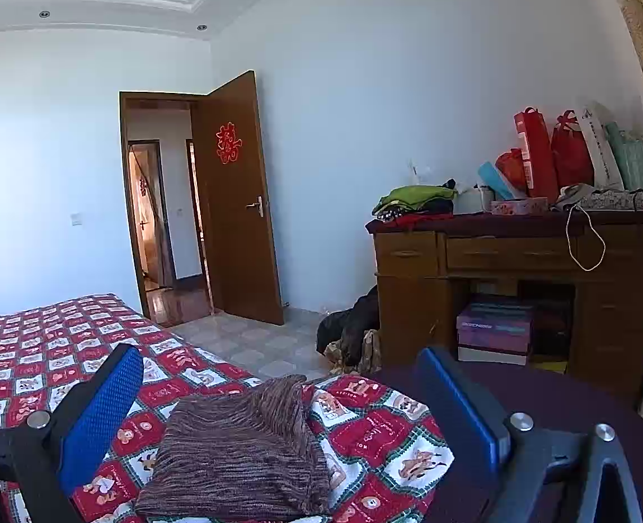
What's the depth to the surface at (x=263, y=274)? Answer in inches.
About 104.8 inches.
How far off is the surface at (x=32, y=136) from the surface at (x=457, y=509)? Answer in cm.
About 290.7 centimeters.
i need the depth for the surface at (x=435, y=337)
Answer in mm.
About 1286 millimeters.
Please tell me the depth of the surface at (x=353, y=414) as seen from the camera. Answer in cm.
About 45.4 centimeters.
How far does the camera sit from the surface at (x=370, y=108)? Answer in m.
About 1.847 meters.
